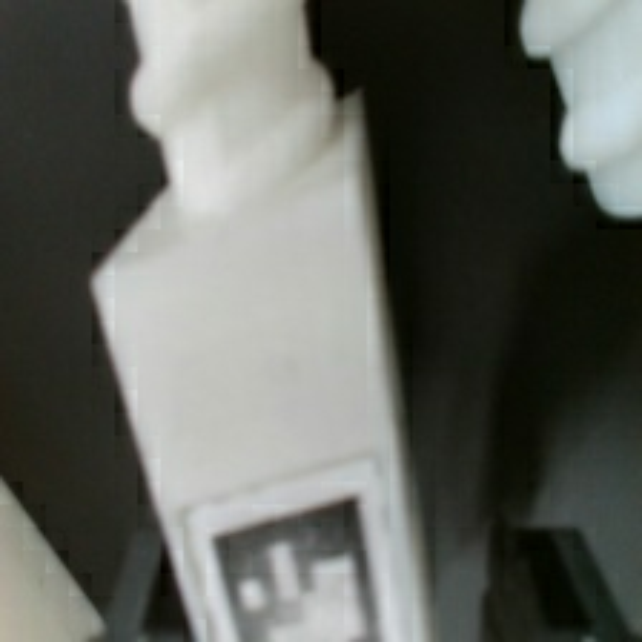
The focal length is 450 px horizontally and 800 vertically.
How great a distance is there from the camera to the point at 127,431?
3.56 inches

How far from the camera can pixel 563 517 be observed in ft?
0.290

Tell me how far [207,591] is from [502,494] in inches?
2.26

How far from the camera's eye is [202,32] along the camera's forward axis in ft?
0.159

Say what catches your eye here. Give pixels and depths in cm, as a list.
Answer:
- white leg (273, 345): 5.0 cm

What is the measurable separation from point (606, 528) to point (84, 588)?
110 mm

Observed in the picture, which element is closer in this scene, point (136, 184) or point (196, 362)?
point (196, 362)

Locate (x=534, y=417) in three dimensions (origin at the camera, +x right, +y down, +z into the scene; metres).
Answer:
(0.038, 0.010, 0.084)

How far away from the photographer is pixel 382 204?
0.075 m

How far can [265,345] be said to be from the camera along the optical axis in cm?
5.1

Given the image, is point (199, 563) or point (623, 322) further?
point (623, 322)

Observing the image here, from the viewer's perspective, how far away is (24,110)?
0.250 feet

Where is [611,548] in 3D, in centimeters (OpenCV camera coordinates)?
(5.6, 2.6, 8.9)

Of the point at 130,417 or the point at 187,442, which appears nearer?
the point at 187,442

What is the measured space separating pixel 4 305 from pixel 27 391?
11mm

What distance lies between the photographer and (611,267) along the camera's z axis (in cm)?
7.6

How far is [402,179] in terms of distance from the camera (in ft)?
0.244
